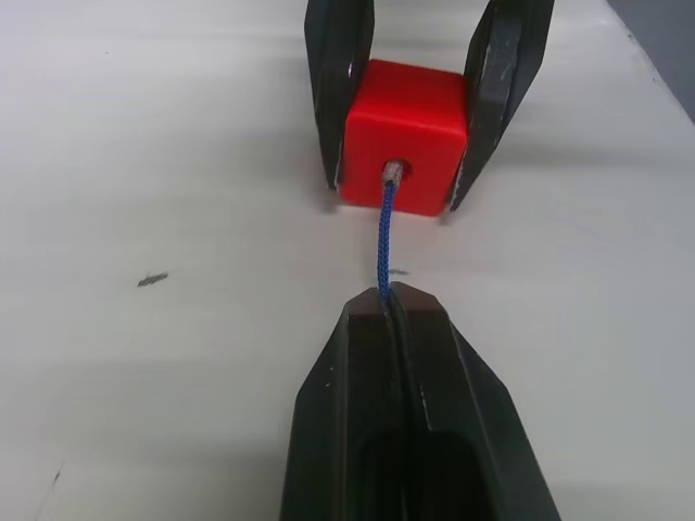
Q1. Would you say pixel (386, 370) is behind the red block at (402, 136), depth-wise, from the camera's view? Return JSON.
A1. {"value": false}

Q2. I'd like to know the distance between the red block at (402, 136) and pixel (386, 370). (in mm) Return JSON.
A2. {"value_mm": 62}

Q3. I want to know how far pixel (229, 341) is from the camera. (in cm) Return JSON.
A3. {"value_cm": 9.9}

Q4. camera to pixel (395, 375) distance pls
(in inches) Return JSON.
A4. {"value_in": 2.6}

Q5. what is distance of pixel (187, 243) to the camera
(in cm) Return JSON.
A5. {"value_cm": 11.7}

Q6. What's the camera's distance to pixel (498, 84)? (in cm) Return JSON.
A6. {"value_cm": 10.0}

